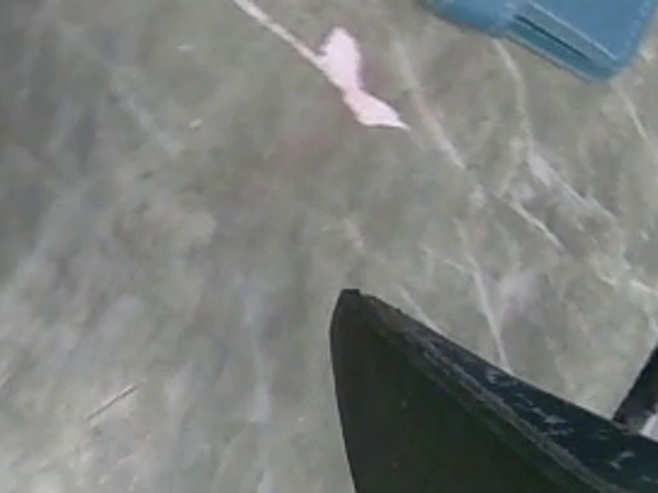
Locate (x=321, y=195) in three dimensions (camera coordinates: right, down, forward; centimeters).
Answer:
(-0.3, -1.4, 28.8)

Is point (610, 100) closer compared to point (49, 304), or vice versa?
point (49, 304)

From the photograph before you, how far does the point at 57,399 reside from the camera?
262mm

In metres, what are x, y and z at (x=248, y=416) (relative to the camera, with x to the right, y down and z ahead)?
(-0.022, 0.045, 0.285)

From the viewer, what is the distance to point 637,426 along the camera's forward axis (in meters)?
0.337

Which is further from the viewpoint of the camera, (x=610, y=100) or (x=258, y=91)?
(x=610, y=100)

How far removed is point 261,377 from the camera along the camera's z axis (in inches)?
11.23

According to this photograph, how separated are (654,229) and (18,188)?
0.611ft

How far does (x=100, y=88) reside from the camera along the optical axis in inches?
10.25

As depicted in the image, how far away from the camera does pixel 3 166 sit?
0.824ft

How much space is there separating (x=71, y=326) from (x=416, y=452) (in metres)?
0.159

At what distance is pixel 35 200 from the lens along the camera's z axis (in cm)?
25.5

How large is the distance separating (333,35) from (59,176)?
0.084 metres

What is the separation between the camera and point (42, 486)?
26.2cm

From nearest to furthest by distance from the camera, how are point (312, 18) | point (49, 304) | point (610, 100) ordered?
point (49, 304) → point (312, 18) → point (610, 100)

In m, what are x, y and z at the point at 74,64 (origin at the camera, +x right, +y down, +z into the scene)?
(-0.064, -0.046, 0.257)

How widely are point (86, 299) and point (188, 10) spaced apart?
3.12 inches

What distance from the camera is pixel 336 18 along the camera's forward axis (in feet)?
0.940

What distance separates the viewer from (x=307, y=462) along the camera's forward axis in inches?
11.53

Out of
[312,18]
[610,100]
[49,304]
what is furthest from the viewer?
[610,100]

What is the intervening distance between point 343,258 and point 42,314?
83mm

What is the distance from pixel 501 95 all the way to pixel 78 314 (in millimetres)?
133
